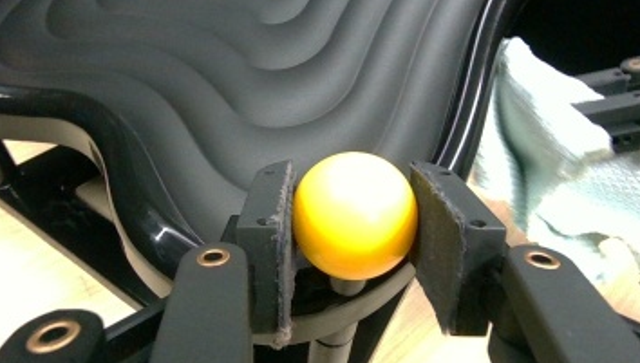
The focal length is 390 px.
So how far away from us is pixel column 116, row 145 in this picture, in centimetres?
Roughly 13 cm

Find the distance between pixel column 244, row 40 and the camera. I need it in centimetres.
Roughly 17 cm

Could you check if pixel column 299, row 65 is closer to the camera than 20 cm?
Yes

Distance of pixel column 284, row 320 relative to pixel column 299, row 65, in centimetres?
Roughly 12 cm

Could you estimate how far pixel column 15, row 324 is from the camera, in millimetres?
Roughly 204 mm

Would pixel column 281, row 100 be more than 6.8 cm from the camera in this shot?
Yes

